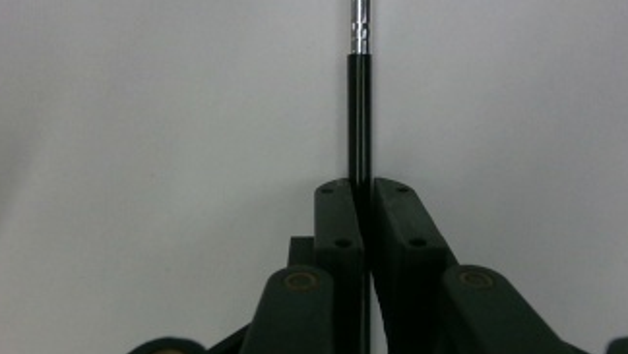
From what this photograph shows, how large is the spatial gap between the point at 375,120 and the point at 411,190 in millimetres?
22

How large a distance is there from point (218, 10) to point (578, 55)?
0.09 metres

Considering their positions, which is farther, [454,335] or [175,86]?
[175,86]

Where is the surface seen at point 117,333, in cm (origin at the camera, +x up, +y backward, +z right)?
(-4.5, -12.1, -5.6)

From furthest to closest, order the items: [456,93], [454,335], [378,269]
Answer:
1. [456,93]
2. [378,269]
3. [454,335]

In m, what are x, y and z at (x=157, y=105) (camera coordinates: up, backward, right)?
(0.019, -0.113, -0.041)

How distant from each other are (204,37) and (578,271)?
11.8 centimetres

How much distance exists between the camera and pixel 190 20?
0.11 m

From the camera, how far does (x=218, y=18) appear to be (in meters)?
0.11

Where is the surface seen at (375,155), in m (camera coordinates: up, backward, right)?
(0.005, -0.108, 0.016)

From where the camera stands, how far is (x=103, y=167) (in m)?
0.12

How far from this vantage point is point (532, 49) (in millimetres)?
106

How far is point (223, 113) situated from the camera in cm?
11.2

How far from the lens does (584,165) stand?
0.11 m

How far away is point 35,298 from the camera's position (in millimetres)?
121

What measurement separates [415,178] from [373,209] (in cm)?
2.2

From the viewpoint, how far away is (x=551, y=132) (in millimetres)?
108

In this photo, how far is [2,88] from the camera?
0.379 ft

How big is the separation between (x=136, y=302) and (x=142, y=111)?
2.12 inches

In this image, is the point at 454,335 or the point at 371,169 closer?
the point at 454,335

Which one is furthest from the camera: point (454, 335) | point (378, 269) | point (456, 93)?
point (456, 93)

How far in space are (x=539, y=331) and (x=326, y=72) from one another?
0.254 ft

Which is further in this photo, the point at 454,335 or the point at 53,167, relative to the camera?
the point at 53,167
